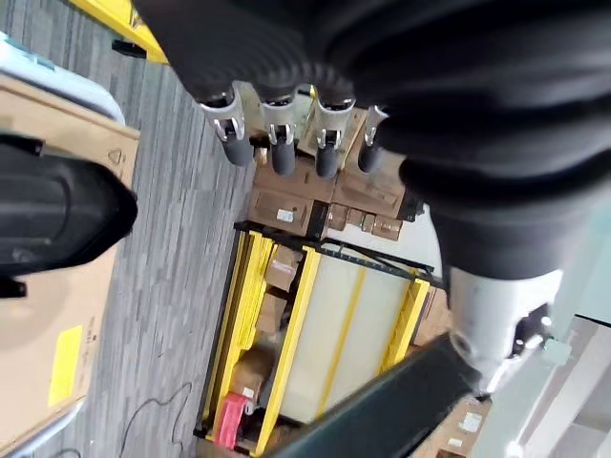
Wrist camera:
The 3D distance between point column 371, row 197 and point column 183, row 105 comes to 1.02 meters.
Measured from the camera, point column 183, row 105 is 1.10 meters away.
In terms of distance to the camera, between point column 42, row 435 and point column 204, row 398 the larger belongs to point column 204, row 398.
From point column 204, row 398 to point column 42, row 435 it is 2.01 meters.
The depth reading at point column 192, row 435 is 2.18 meters.
